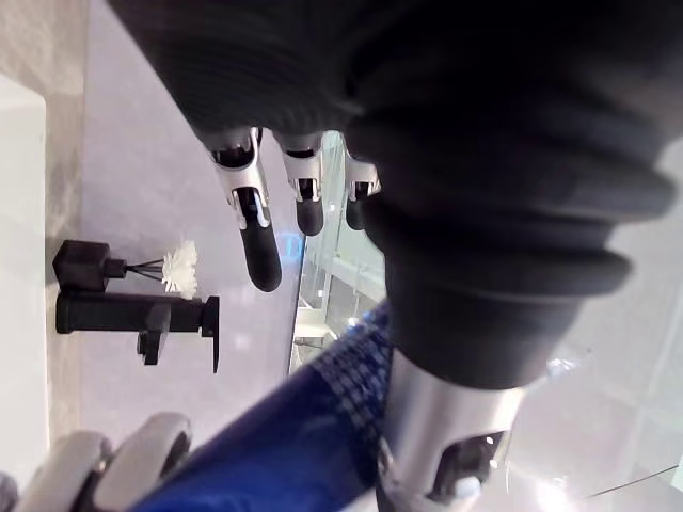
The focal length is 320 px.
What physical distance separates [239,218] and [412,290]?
0.323 ft

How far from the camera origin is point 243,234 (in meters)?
0.141

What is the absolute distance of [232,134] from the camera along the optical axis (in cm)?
9.5

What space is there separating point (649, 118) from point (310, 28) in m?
0.060

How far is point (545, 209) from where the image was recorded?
5.3cm

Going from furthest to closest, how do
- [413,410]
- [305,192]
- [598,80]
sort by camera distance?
[305,192] > [413,410] > [598,80]

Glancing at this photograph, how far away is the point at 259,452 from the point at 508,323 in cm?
5.4

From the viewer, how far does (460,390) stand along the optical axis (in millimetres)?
63

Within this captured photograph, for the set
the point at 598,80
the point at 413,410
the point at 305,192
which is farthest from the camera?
the point at 305,192

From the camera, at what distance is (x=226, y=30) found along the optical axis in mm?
65

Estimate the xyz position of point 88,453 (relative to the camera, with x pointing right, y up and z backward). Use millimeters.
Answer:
(-52, -37, -64)

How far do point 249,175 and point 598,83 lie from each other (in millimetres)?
114

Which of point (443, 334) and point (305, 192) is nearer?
point (443, 334)

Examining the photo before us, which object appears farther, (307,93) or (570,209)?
(307,93)

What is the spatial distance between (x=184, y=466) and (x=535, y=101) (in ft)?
0.293

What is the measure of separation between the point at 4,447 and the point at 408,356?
1.617 ft

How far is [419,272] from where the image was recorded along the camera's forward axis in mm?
61

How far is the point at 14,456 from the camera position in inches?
13.25

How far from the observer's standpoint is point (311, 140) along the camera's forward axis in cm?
12.3

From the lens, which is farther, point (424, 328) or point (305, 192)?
point (305, 192)

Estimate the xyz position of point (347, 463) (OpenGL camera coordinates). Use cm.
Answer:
(-0.1, -4.3, -7.1)

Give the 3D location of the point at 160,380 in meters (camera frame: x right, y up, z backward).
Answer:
(-0.327, -0.195, -0.562)

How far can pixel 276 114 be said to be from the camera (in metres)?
0.081
